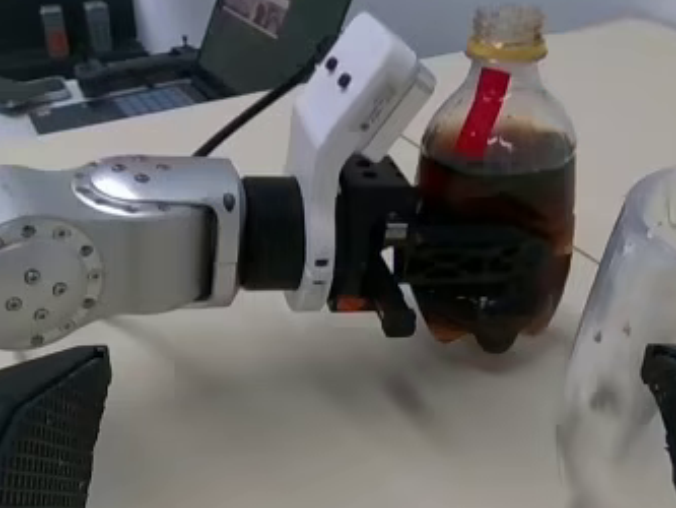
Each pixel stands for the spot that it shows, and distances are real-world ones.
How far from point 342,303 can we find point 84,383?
0.839 feet

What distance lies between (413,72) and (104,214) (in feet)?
0.41

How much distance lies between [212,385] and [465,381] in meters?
0.12

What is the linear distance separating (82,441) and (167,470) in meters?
0.24

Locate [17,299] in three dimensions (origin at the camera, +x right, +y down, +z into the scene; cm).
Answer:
(-11.3, 1.6, 27.7)

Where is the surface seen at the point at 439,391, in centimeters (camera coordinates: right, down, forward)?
(4.6, 6.2, 36.3)

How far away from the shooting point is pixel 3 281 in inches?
10.61

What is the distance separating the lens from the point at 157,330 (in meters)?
0.41

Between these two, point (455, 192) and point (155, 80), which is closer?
point (455, 192)

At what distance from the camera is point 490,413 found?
1.150 feet

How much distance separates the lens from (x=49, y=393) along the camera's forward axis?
8.2 cm

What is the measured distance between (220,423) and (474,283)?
126 mm

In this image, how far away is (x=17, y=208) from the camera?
267 millimetres

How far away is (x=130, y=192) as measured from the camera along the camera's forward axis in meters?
0.30

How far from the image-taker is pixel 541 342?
0.39 meters

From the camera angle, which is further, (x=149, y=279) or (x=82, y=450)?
(x=149, y=279)

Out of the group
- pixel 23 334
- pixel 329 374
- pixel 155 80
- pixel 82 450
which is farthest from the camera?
pixel 155 80

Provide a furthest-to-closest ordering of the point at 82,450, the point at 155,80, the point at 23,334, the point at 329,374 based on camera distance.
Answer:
the point at 155,80 > the point at 329,374 > the point at 23,334 > the point at 82,450

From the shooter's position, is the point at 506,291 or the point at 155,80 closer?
the point at 506,291

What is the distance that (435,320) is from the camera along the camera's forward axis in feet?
1.20

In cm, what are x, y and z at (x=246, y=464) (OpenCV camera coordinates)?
(-3.7, 8.7, 32.4)

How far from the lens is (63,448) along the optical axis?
0.276 ft

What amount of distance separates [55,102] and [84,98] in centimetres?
4.2
